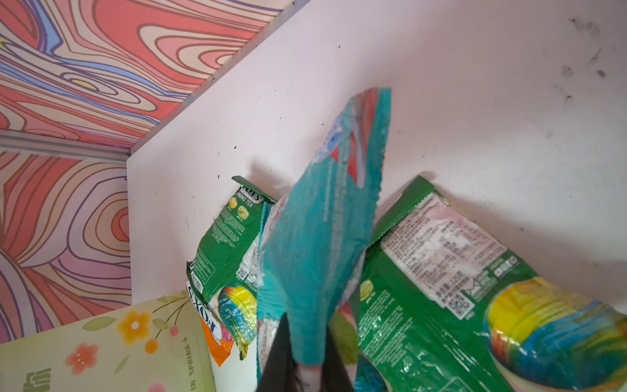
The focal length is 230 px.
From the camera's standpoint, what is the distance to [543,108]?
16.2 cm

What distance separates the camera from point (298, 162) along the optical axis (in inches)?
10.75

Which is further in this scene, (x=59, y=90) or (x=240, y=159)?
(x=59, y=90)

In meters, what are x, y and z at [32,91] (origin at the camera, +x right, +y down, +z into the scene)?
(-0.502, -0.176, 0.376)

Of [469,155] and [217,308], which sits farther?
[217,308]

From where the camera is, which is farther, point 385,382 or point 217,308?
point 217,308

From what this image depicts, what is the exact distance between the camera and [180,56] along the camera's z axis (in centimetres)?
36.2

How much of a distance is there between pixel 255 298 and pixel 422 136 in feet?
0.728

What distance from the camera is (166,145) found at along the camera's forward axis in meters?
0.468

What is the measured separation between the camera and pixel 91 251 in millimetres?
558

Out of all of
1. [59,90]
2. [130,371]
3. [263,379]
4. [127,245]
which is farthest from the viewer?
[127,245]

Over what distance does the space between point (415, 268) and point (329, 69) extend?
0.670ft

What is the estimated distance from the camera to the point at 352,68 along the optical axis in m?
0.238

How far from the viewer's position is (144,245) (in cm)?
52.4

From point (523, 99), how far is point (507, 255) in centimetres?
10.0

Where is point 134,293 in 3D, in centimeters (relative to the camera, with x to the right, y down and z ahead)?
(-45.1, 22.9, 55.1)

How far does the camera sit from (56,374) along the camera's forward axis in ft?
0.774

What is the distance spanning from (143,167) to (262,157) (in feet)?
1.372

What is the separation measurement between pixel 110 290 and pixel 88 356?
1.372 feet

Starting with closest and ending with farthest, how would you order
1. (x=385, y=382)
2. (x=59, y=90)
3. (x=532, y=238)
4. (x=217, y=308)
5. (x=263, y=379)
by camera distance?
(x=263, y=379), (x=532, y=238), (x=385, y=382), (x=217, y=308), (x=59, y=90)

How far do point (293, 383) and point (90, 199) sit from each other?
776 millimetres

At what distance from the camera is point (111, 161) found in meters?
0.617

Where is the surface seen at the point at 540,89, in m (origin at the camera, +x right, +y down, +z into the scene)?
(0.150, -0.066, 0.162)
